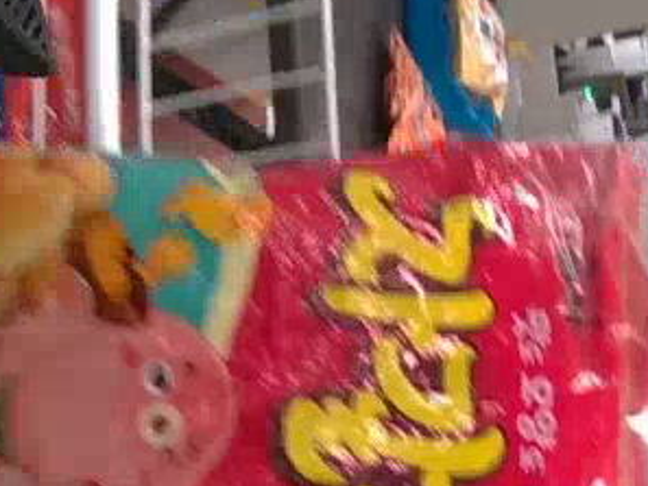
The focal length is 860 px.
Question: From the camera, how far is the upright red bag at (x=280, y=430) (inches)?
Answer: 8.4 in

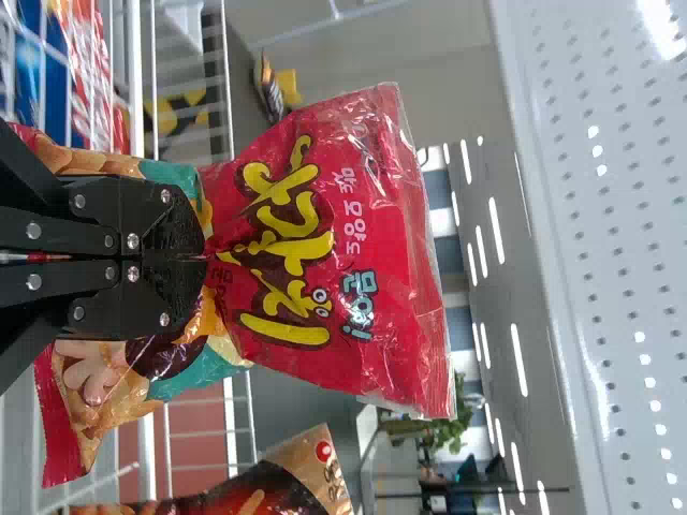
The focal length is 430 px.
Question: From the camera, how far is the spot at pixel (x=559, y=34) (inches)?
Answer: 13.0 in

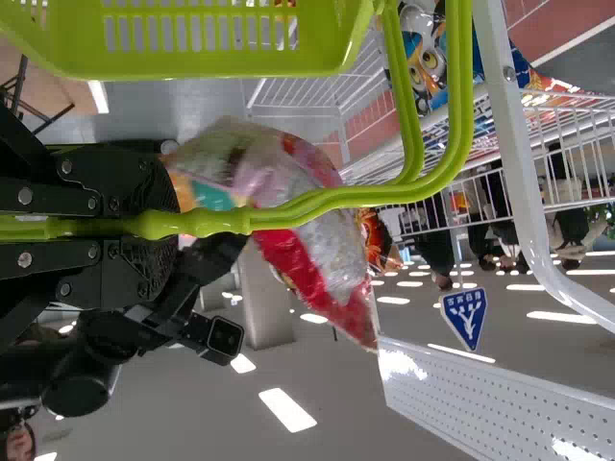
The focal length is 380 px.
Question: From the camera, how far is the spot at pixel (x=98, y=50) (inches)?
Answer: 11.2 in

